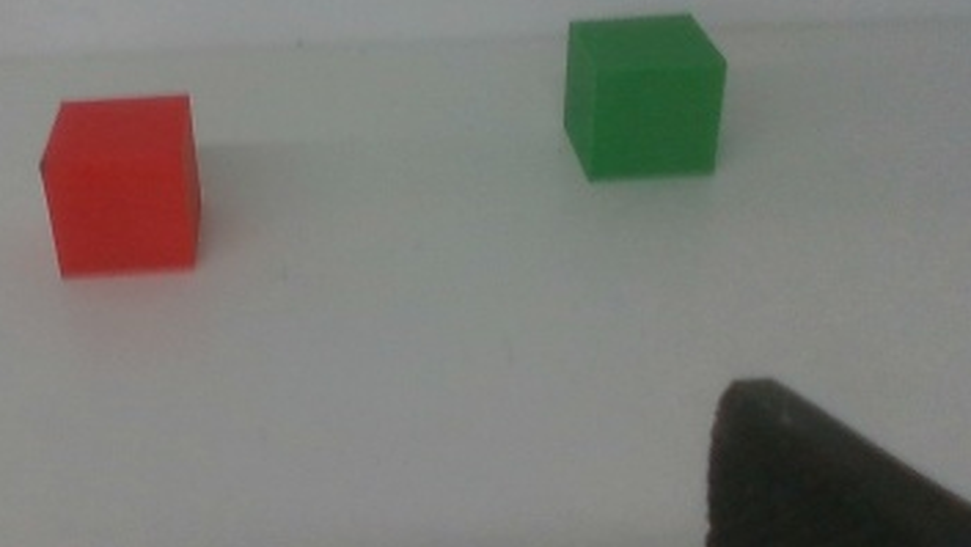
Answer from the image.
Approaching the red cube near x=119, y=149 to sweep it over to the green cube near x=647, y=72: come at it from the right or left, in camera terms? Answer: left
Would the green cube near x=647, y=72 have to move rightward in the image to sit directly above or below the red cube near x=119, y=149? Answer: no
